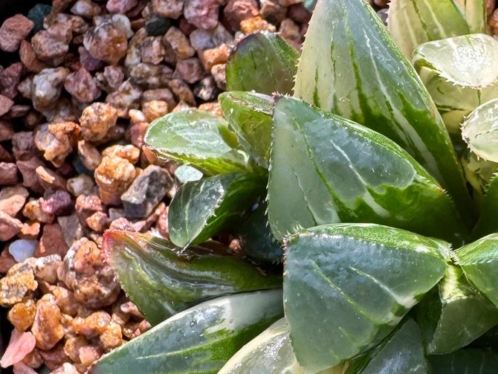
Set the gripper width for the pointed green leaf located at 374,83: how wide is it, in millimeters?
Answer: About 17 mm
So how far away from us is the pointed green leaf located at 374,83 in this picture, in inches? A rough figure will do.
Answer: About 6 in
